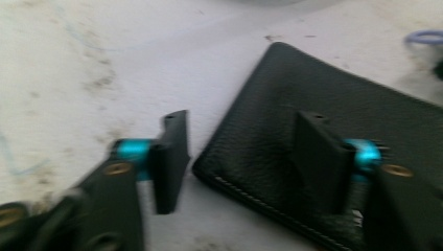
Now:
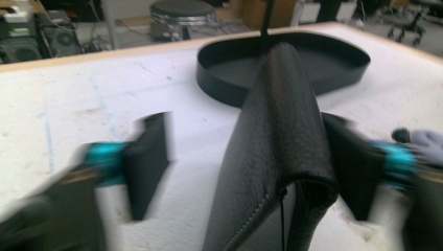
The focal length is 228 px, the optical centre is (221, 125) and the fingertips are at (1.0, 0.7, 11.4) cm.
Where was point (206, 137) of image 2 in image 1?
[207, 34]
